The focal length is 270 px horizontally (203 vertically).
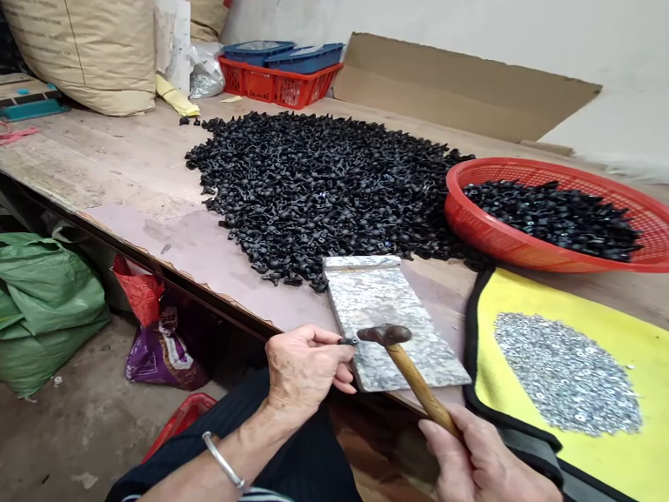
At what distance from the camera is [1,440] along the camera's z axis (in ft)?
1.667

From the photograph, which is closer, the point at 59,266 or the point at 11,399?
the point at 59,266

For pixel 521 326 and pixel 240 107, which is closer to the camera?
pixel 521 326

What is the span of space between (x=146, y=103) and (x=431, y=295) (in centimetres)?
89.3

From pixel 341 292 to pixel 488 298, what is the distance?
200 millimetres

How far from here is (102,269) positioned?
61.8cm

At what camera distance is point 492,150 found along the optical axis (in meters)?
0.901

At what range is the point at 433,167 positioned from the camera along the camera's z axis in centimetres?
68.8

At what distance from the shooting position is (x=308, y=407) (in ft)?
0.751

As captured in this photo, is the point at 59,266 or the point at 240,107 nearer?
the point at 59,266

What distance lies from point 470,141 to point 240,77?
691 millimetres

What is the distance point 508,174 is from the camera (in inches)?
24.67

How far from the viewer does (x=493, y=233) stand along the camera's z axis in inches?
18.02

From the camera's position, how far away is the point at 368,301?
376mm

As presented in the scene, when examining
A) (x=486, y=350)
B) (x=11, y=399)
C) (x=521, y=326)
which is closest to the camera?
(x=486, y=350)

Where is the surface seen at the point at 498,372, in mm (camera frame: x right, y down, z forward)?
(157, 168, 347)

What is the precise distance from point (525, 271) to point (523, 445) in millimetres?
315

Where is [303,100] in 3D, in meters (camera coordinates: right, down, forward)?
(-0.101, -0.580, 0.844)

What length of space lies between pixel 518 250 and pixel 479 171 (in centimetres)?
22.0

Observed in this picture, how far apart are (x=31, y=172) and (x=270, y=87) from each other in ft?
2.315

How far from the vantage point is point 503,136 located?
0.973 metres

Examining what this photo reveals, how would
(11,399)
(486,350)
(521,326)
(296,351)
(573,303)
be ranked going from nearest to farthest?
(296,351) < (486,350) < (521,326) < (573,303) < (11,399)

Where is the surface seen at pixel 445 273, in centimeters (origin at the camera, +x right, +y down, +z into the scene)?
(15.0, 4.7, 48.2)
